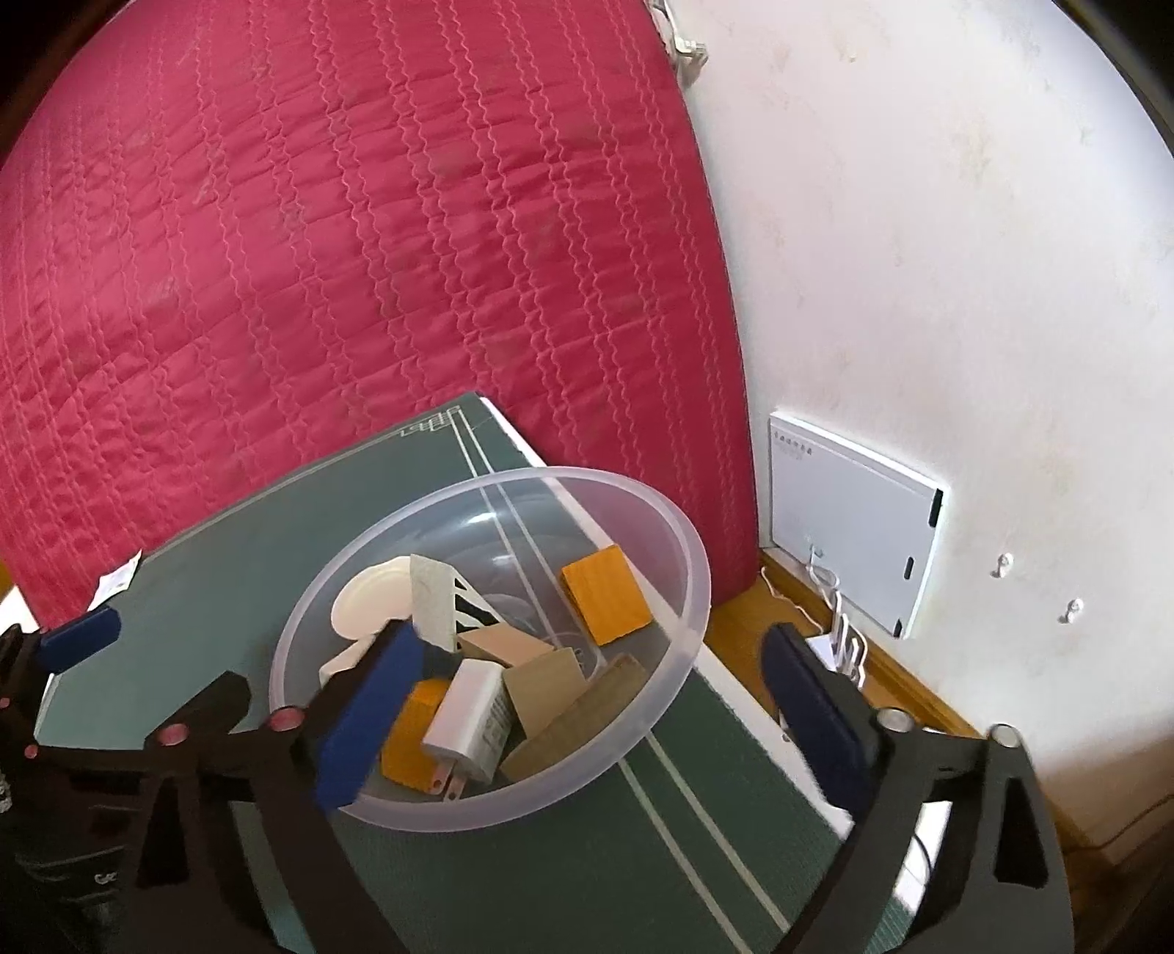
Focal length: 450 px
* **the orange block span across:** 3 centimetres
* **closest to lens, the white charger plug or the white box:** The white charger plug
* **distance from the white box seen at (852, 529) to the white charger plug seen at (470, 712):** 78 centimetres
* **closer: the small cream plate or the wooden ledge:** The small cream plate
